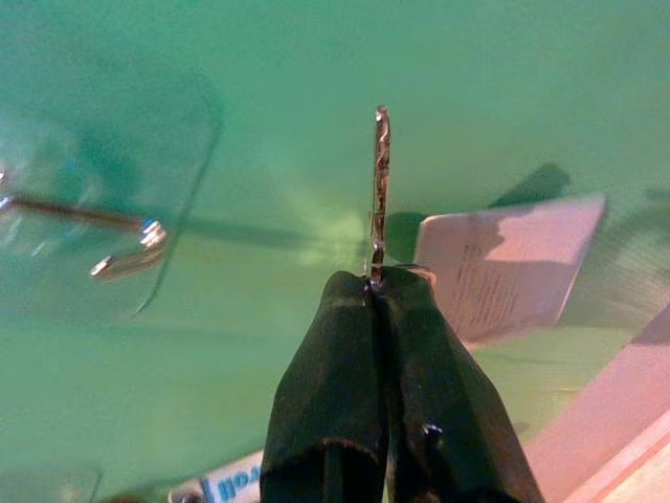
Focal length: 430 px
The point at (397, 485) has a depth from the camera of 2.4 inches.
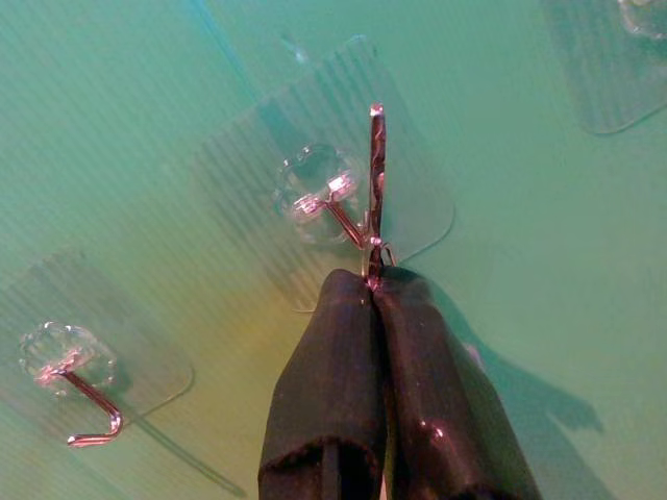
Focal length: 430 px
The point at (553, 42) has a depth from the camera of 3.8 inches.
